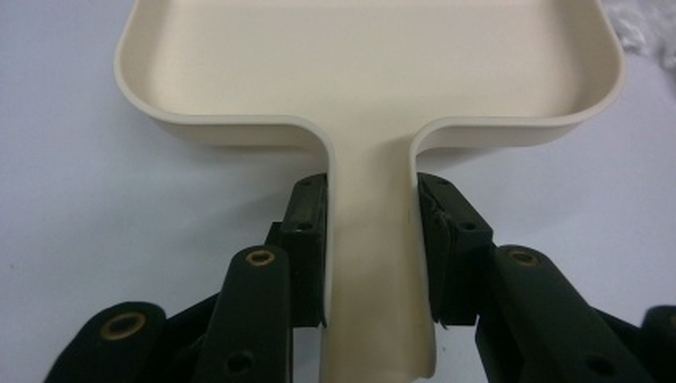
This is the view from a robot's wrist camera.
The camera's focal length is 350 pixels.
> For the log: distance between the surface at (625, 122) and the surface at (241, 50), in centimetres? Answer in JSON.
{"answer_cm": 18.5}
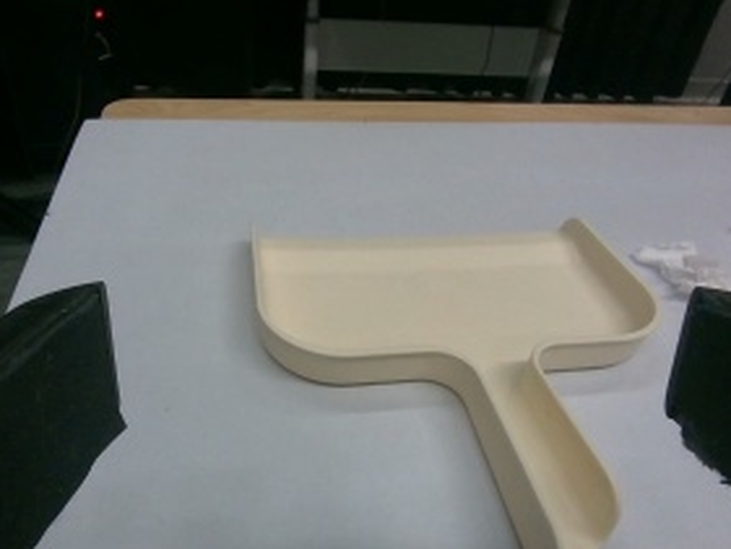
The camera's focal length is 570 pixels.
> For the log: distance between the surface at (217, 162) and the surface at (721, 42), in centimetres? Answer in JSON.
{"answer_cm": 276.6}
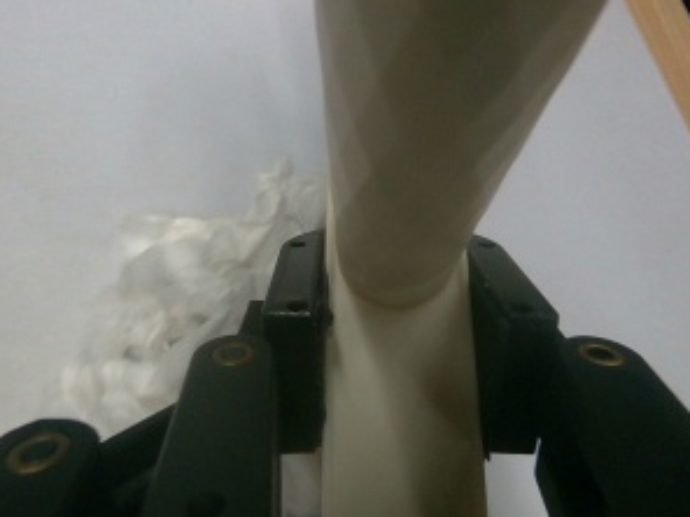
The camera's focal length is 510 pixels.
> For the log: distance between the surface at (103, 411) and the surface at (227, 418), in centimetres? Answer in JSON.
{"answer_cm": 9.1}
